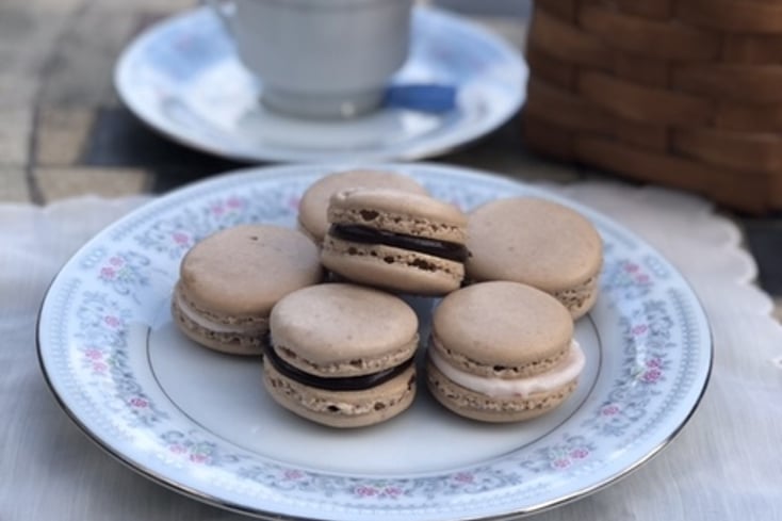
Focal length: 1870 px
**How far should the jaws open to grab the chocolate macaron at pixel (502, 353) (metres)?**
0.045

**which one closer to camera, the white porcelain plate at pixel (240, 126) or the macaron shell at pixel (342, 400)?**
macaron shell

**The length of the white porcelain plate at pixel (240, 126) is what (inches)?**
6.5

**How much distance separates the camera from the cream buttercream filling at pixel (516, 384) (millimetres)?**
534

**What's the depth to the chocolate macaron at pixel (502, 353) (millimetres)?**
531

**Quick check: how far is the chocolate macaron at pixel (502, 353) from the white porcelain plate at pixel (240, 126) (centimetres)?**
23.7

